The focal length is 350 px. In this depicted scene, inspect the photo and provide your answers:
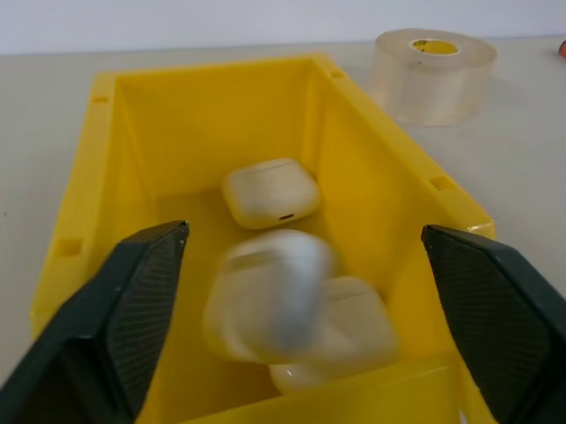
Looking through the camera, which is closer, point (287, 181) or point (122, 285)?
point (122, 285)

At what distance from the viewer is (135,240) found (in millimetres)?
80

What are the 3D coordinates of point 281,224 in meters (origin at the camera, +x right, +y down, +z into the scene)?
(0.000, 0.008, 0.208)

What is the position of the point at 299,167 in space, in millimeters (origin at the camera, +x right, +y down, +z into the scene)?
(12, -29, 222)

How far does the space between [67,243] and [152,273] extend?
1.56 inches

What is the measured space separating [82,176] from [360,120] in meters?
0.115

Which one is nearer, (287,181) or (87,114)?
(87,114)

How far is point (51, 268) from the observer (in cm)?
8.8

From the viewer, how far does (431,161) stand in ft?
0.411

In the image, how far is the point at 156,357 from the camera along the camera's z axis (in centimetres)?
7.3

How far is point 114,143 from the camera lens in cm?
14.3

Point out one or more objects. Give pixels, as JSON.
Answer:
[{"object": "blurred white case", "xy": [265, 291]}]

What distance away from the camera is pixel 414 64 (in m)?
0.297

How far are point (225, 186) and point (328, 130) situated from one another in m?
0.072

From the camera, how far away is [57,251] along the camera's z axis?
9.3cm

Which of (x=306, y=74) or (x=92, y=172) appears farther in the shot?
(x=306, y=74)

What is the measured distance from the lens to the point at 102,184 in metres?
0.114

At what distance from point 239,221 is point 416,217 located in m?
0.108
